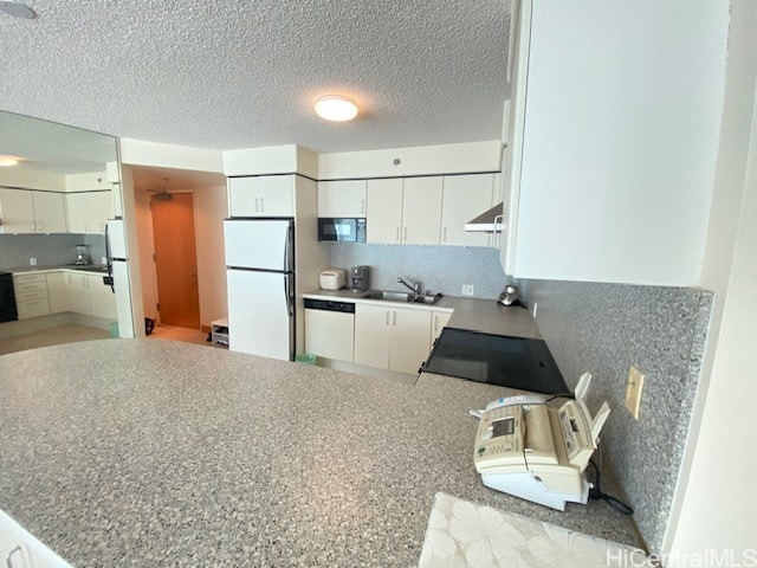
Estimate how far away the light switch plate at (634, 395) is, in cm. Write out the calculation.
Edges: (637, 368), (631, 415)
True size ≈ 10.8 cm
Apparent size = sqrt((637 - 631)^2 + (415 - 368)^2) = 47 px
Focal length ≈ 300 px
Depth = focal length * true size / apparent size = 300 * 10.8 / 47 = 68.9 cm
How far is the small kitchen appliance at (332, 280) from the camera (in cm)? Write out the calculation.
Edges: (319, 279), (345, 279)
True size ≈ 30.2 cm
Apparent size = 345 - 319 = 26 px
Depth = focal length * true size / apparent size = 300 * 30.2 / 26 = 348.5 cm
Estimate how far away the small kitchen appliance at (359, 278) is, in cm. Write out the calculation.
Edges: (360, 265), (360, 292)
True size ≈ 30.0 cm
Apparent size = 292 - 265 = 27 px
Depth = focal length * true size / apparent size = 300 * 30.0 / 27 = 333.3 cm
